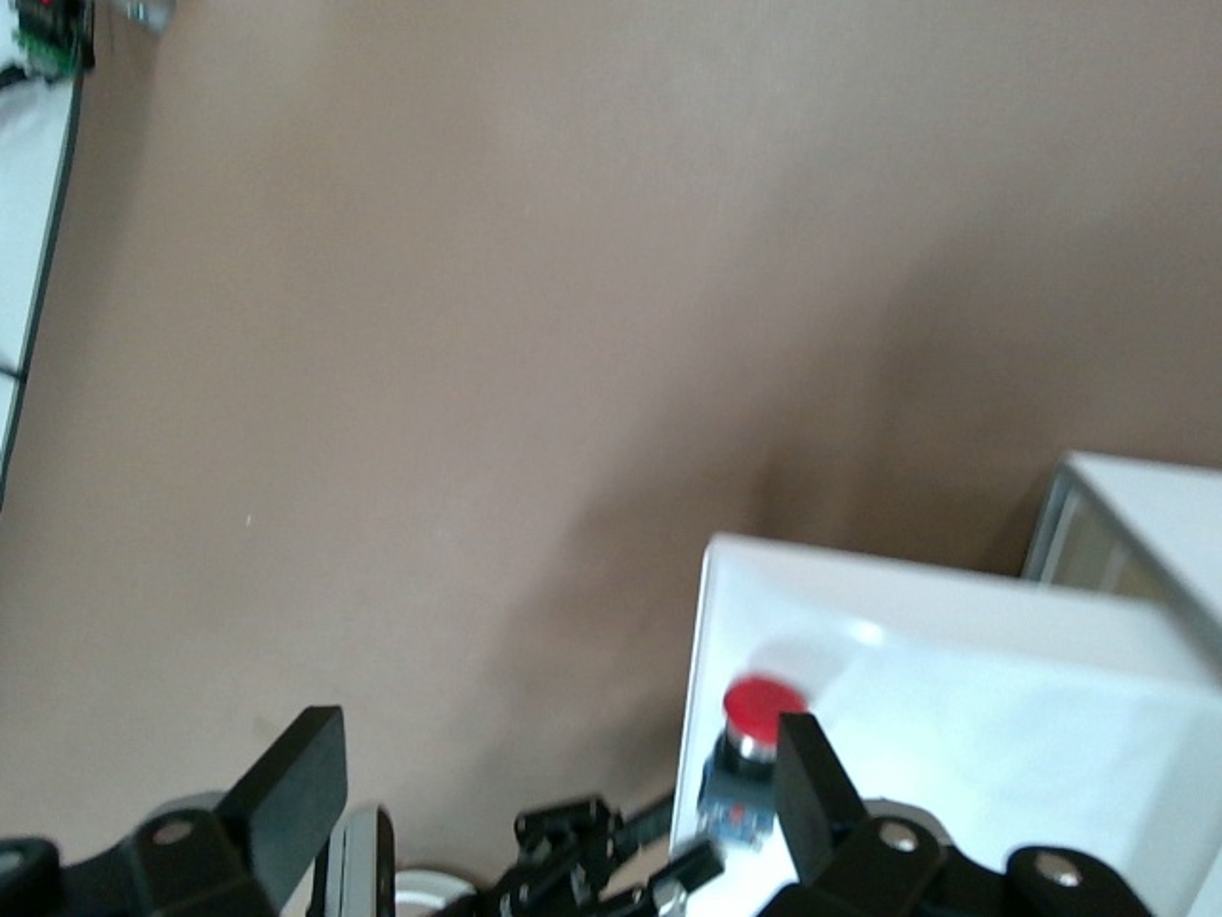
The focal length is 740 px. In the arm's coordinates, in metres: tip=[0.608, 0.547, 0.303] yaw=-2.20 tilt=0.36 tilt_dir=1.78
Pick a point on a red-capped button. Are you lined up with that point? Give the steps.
Red-capped button: pixel (757, 698)
Going straight down, the gripper lands at: (717, 373)
Gap right in the picture ~ 0.040 m
Gap up in the picture ~ -0.106 m
Picture right, in the arm's axes = (cos(yaw), sin(yaw)) = (cos(-2.20), sin(-2.20)) = (-0.589, -0.808)
Picture up, in the arm's axes = (-sin(yaw), cos(yaw)) = (0.808, -0.589)
Move = gap right * picture right + gap up * picture up = 0.040 * (-0.589, -0.808) + (-0.106) * (0.808, -0.589) = (-0.109, 0.030) m
Target = tip + move = (0.608, 0.547) + (-0.109, 0.030) = (0.499, 0.577) m
Length of the move = sqrt((-0.109)**2 + 0.030**2) = 0.113 m
Lined up (within 0.02 m)? 0.113 >= 0.02, so no
